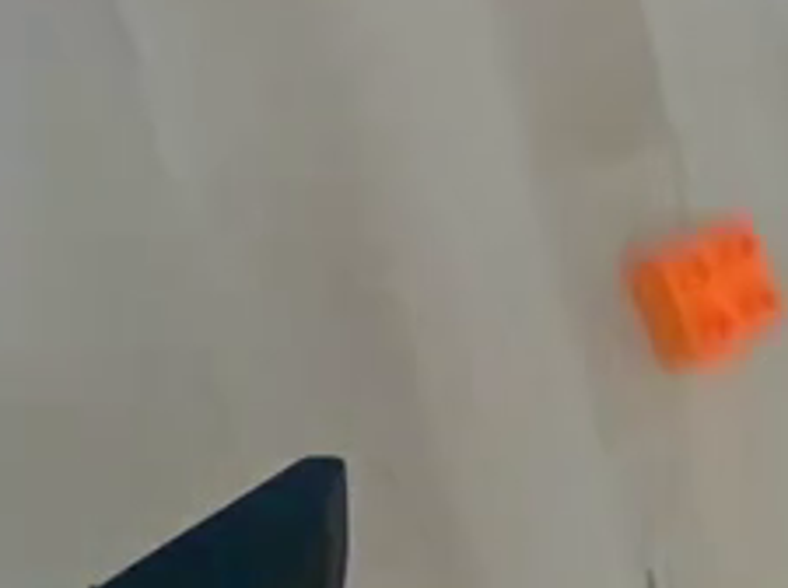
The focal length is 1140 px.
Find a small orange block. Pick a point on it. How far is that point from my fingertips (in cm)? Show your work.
Where the fingertips would meet: pixel (588, 515), depth ≈ 11.0 cm
Small orange block: pixel (702, 285), depth ≈ 30.1 cm
Ahead = object depth − fingertip depth = 30.1 − 11.0 = 19.1 cm
Right of the fingertips ≈ 4.8 cm
Down from the fingertips ≈ -2.8 cm
Distance = √(ahead² + right² + down²) = √(19.1² + 4.8² + (-2.8)²) = 19.9 cm
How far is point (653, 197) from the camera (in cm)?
32.0
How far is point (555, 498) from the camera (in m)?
0.300
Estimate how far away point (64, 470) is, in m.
0.250
